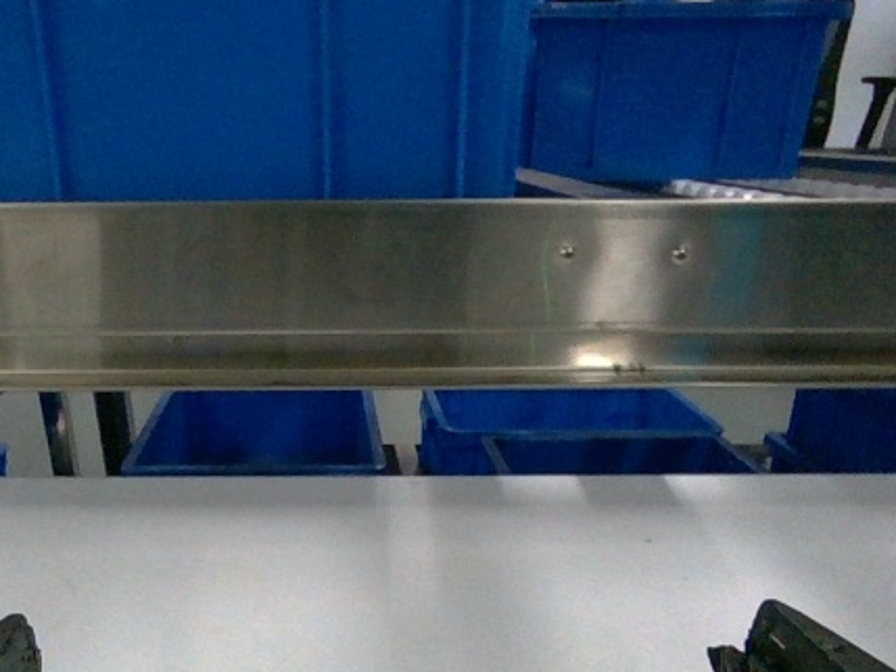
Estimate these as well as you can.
[request] Is the blue bins at (174, 59) on the left or right of the gripper as seen in the photo? Reply in plain English.
[reply] Horizontally, the blue bins at (174, 59) are offset from the gripper to the left.
[request] How much up or down, in tool terms, separates the jaws' aim from the blue bins at (174, 59)? Reply in plain English.
[reply] In the end effector frame, the vertical misalignment between the approach axis and the blue bins at (174, 59) is 1.1 in up.
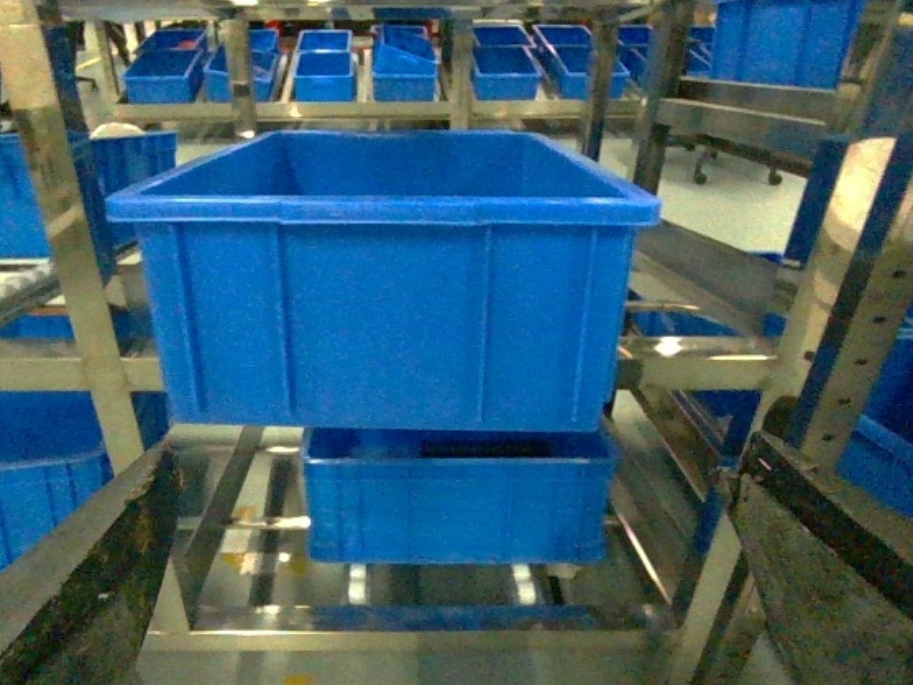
[request] Is the large blue bin at (388, 286) on the left or right of the gripper as seen in the photo? Reply in plain English.
[reply] Horizontally, the large blue bin at (388, 286) is offset from the gripper to the left.
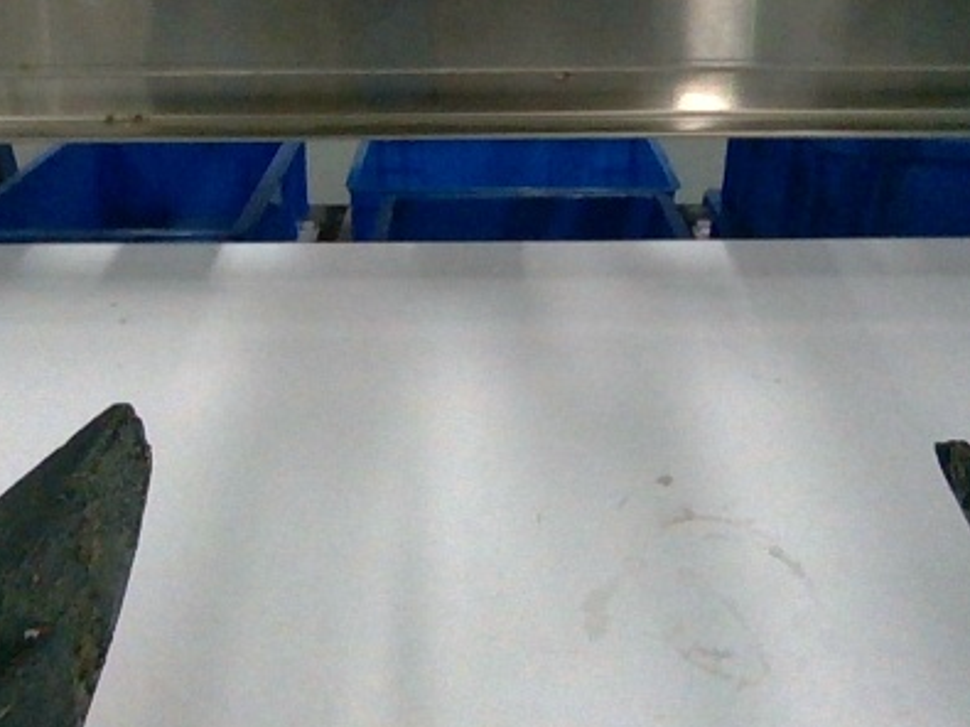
[request] Is the rail at (460, 23) on the left or right of the gripper as seen in the photo? Reply in plain English.
[reply] Horizontally, the rail at (460, 23) is offset from the gripper to the left.
